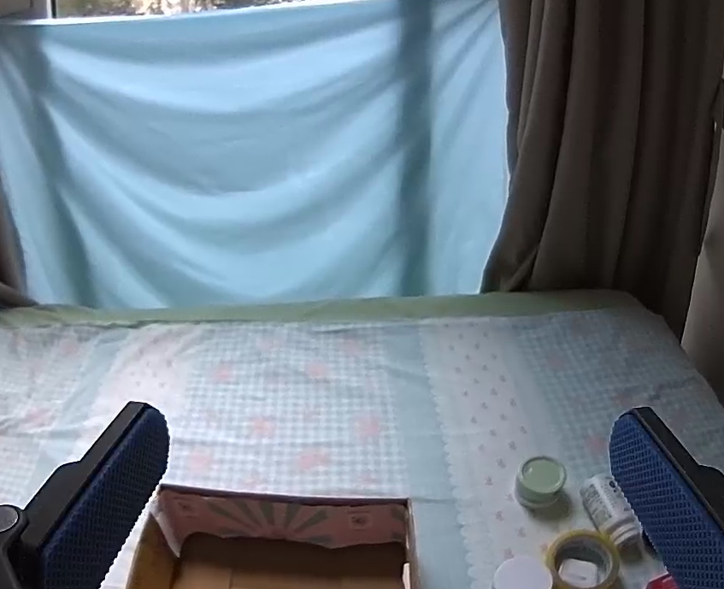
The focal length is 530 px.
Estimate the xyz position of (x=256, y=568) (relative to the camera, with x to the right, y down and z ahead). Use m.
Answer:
(-0.137, 0.349, 0.598)

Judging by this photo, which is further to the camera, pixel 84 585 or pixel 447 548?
pixel 447 548

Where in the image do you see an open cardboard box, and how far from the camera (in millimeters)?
[276, 578], 586 millimeters

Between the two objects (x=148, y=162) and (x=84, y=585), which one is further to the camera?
(x=148, y=162)

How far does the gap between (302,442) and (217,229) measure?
652 mm

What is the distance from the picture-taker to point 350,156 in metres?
1.17

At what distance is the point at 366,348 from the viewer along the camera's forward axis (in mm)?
972

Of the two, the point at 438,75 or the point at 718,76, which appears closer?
the point at 718,76

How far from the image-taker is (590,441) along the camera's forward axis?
2.430ft

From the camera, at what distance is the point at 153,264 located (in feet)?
4.24

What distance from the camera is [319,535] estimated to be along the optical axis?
0.61m

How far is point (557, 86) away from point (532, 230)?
0.31 m

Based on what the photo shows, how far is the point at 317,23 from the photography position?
1016mm

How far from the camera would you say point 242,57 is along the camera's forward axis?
104.7cm

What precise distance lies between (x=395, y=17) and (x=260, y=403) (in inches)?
32.21

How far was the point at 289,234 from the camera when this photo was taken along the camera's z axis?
1.26 meters

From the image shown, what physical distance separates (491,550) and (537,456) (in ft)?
0.59

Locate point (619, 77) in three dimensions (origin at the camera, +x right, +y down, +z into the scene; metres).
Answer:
(0.495, -0.415, 0.868)
